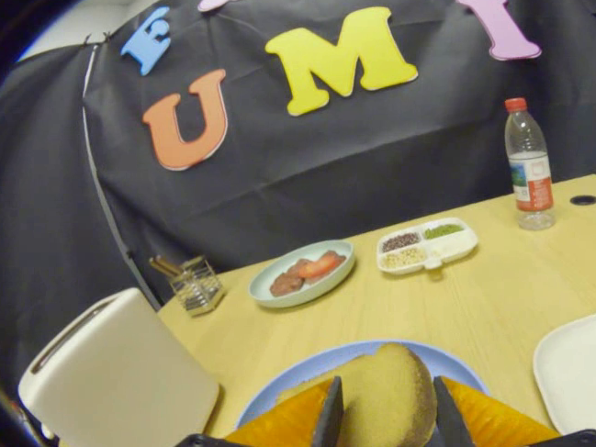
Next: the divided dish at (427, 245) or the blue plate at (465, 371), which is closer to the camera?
The blue plate, I think.

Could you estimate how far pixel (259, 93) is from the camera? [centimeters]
About 77.8 cm.

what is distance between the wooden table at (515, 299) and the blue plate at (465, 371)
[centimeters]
Close to 13.8 cm.

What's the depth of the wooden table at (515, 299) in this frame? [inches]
Looks like 9.2 in.

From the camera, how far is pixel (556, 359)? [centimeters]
Close to 13.3 cm.

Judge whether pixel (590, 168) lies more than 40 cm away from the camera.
yep

